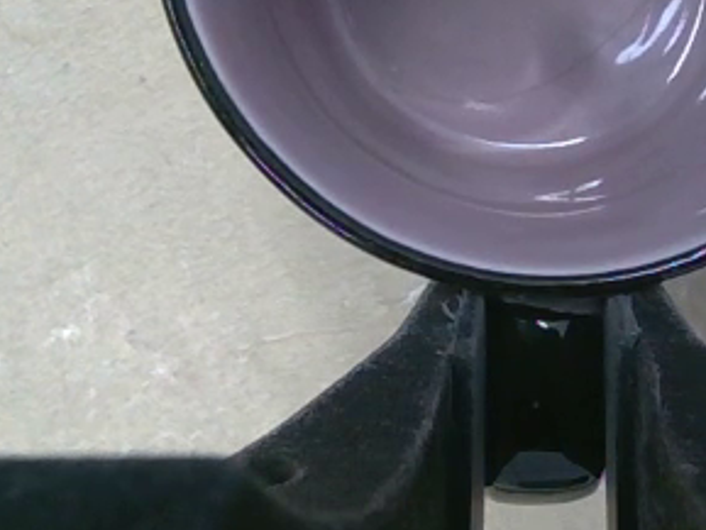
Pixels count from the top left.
[request] Point (365, 489) vs point (267, 211), which is nearer the lens?
[reply] Point (365, 489).
[request] Give the depth of point (699, 20) relative to the camera.
[reply] 142 millimetres.
[request] How far does the camera sit from point (284, 477)?
[reply] 75 millimetres.
[request] I want to know how far point (67, 418) is from the camera.
[reply] 233 millimetres.
[request] Which is at less depth: point (511, 172) or point (489, 255)?
[reply] Point (489, 255).
